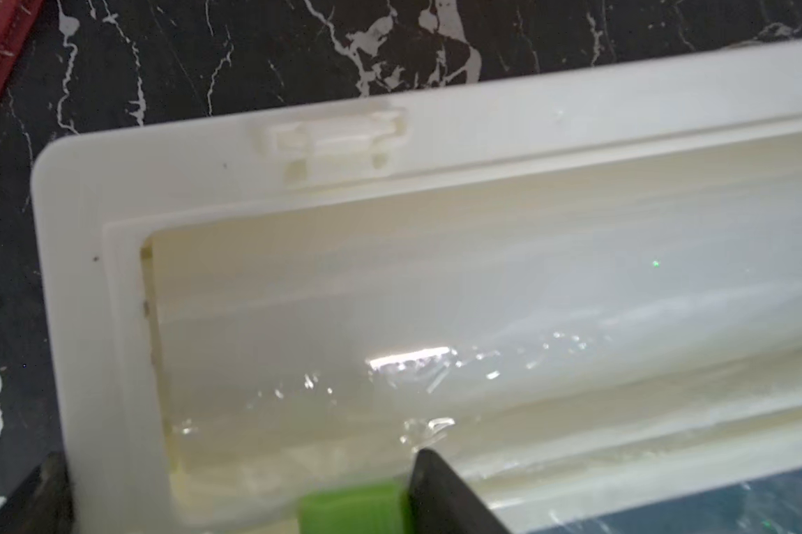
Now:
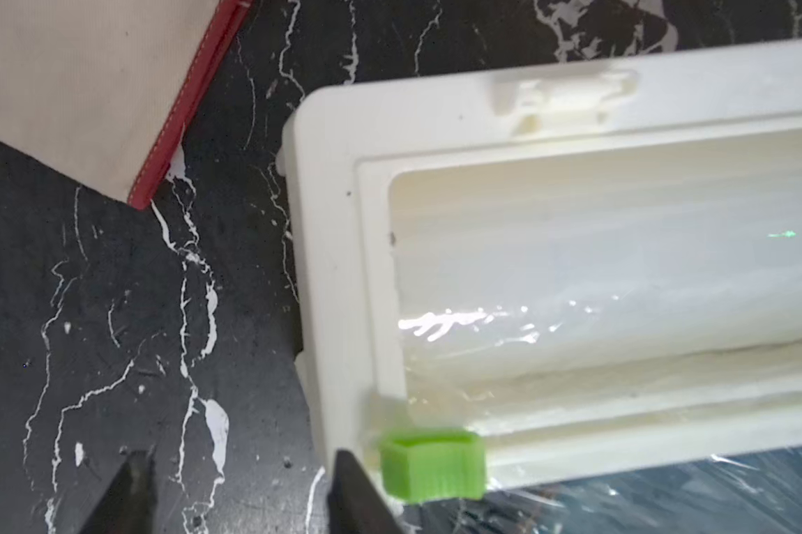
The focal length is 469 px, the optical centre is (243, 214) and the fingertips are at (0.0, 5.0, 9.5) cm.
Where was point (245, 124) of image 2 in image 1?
[22, 183]
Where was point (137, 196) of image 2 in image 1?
out of view
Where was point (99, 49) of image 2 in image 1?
out of view
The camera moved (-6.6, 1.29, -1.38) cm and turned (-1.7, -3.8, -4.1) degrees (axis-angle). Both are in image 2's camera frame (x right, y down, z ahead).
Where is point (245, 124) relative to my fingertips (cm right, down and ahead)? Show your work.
Same point in image 1: (22, 183)
Lens distortion: small
With the camera's turn undone = (22, 183) rotated by (1.7, 3.8, 4.1) degrees = (61, 156)
Disparity in x = 61 - 245 = -184 px
Pixels from centre = 61 - 243 = -182 px
Depth = (focal length * move right - pixels from centre * move ahead) / disparity = (469 * (-6.6) - (-182) * (-1.38)) / (-184) = (-3095.4 - 251.16) / (-184) = -3346.56 / (-184) = 18.2 cm
Right of the camera ~ 0.1 cm
Down from the camera ~ -3.3 cm
Offset = (right, down, depth) - fingertips = (0.1, -3.3, 18.2) - (0.0, 5.0, 9.5) = (0.1, -8.3, 8.7) cm
Between the fingers? no
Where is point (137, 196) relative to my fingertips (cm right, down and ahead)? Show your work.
Same point in image 1: out of view, so can't triangulate
Depth by eye ~ 17.1 cm
Right of the camera = (x - centre x) * depth / focal length = (137 - 243) * 17.1 / 469 = -3.9 cm
Down from the camera = (y - centre y) * depth / focal length = (196 - 214) * 17.1 / 469 = -0.7 cm
Offset = (right, down, depth) - fingertips = (-3.9, -0.7, 17.1) - (0.0, 5.0, 9.5) = (-3.9, -5.7, 7.6) cm
Between the fingers? no
